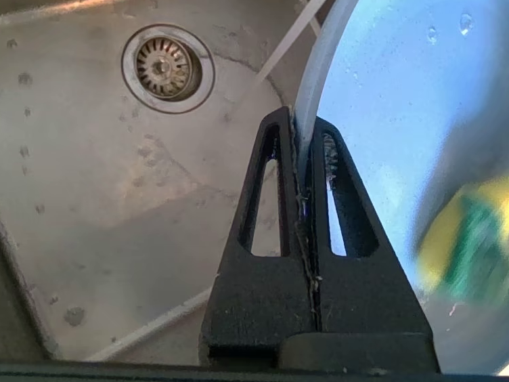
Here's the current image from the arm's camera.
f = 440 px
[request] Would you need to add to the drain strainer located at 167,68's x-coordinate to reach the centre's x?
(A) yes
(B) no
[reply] (A)
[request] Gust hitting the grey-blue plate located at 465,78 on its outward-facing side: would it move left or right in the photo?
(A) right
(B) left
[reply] (B)
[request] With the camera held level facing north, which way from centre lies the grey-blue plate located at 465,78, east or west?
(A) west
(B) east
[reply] (B)
